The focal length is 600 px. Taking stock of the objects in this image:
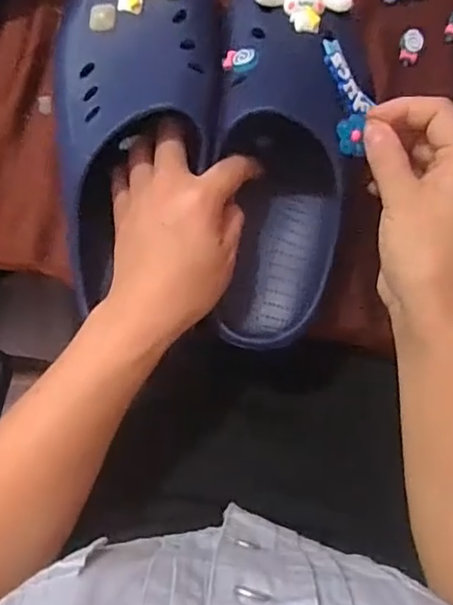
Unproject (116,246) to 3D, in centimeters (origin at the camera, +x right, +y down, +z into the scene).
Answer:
(-7.2, -3.6, 39.6)

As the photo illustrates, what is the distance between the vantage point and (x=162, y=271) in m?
0.359

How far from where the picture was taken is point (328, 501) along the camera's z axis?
44.0 centimetres

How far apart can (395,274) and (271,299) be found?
0.285 ft

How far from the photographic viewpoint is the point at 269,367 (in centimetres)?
46.6

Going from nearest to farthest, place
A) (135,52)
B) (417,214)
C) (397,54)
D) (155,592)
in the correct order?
(155,592) < (417,214) < (135,52) < (397,54)

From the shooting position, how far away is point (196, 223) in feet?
1.180

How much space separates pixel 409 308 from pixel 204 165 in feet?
0.500

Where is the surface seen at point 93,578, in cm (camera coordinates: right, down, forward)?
(-6.0, 12.5, 26.2)

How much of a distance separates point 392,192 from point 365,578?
0.217 metres

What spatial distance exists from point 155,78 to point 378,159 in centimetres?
14.8

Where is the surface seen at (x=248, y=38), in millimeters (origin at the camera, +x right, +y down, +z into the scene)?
(14, -174, 410)

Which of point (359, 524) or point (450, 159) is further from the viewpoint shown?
point (359, 524)

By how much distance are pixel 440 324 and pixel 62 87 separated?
0.293m

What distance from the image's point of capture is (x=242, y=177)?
0.383m

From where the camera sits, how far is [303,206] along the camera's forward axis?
416mm

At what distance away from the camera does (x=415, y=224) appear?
0.350m

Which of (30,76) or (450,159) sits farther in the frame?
(30,76)

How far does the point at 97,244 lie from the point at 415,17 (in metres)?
0.290

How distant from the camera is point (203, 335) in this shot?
475 millimetres

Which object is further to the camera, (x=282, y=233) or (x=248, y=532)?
(x=282, y=233)

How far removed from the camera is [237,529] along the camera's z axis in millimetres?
350

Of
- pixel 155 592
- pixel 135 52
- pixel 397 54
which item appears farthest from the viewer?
pixel 397 54
